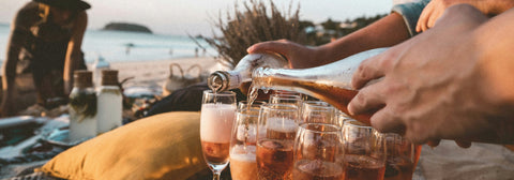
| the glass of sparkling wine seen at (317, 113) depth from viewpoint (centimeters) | 50.6 |
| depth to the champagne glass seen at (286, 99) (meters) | 0.580 |
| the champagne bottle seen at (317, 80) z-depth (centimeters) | 46.6 |
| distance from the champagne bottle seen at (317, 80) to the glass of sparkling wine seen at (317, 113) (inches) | 2.4 |
